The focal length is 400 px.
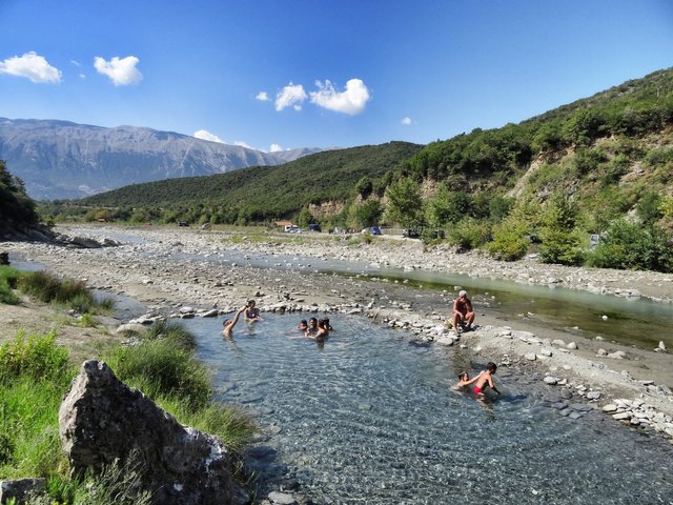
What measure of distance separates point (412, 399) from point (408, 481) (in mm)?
3429

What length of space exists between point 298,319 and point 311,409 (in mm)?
9058

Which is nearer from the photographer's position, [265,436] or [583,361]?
[265,436]

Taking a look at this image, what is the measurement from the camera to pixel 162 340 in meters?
11.0

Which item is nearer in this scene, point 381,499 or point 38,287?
point 381,499

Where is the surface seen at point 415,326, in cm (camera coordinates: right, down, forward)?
(336, 313, 1708)

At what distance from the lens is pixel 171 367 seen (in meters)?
8.52

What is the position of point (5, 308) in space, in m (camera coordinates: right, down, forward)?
(-10.01, 1.70, 12.23)

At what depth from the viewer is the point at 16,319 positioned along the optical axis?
11188 millimetres

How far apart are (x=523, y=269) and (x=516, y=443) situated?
29913 mm

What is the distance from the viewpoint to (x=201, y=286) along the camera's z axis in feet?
79.7

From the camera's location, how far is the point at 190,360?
9688 millimetres

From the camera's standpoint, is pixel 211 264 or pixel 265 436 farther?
pixel 211 264

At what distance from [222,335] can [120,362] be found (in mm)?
7512

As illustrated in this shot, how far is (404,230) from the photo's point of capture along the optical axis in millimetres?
70375

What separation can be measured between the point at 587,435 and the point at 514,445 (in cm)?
188

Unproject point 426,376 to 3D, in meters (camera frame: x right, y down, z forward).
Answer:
(2.65, 3.64, 11.91)

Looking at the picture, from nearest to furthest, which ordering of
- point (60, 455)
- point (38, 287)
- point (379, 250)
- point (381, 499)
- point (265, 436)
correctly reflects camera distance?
point (60, 455) → point (381, 499) → point (265, 436) → point (38, 287) → point (379, 250)

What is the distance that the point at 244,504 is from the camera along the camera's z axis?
559 centimetres

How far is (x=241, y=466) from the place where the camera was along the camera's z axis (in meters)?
6.48

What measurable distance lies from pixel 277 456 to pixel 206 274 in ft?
81.0

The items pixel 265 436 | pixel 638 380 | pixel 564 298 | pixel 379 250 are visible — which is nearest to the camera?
pixel 265 436

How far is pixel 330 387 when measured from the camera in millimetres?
10766
